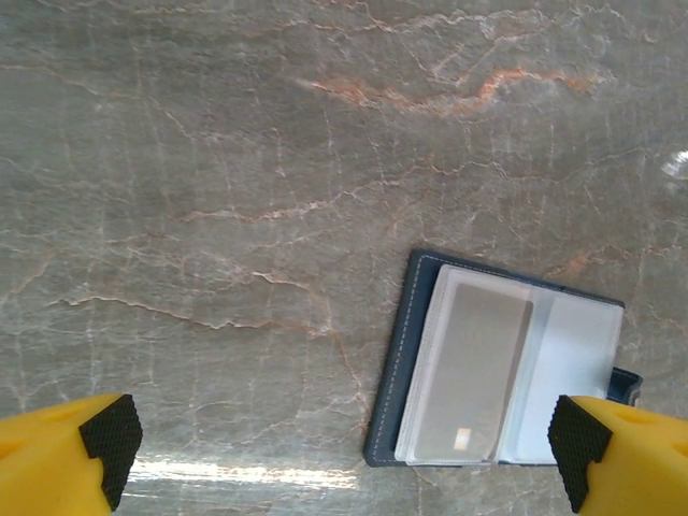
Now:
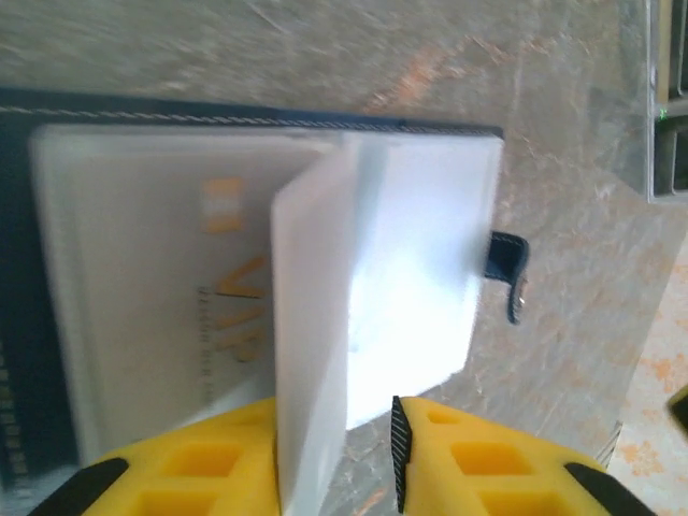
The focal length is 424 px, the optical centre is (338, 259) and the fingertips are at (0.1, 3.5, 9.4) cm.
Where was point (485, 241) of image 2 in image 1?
[609, 368]
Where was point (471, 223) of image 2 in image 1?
[601, 355]
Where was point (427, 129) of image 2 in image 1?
[576, 293]
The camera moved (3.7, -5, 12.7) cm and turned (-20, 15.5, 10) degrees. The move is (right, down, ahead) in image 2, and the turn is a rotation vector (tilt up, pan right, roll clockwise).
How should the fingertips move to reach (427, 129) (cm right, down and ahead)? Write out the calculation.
In image 1: (576, 293)
Lens distortion: small, but there's too little parallax to triangulate reliably
Depth ≈ 13.5 cm
Right of the camera = (x - centre x) * depth / focal length = (427 - 338) * 13.5 / 424 = 2.8 cm
Down from the camera = (y - centre y) * depth / focal length = (129 - 259) * 13.5 / 424 = -4.1 cm
From the fingertips = (right, down, depth) - fingertips = (2.8, -4.1, 13.5) - (0.1, 3.5, 9.4) = (2.7, -7.6, 4.1) cm
If I closed now, would that point be between the fingertips? no
